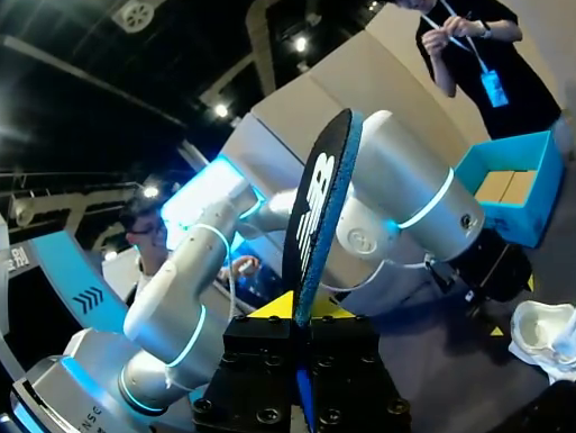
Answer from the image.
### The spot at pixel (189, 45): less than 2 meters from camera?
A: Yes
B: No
B

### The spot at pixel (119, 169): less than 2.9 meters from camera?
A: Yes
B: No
B

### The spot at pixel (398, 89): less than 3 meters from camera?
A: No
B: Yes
B

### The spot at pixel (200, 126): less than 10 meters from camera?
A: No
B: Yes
B

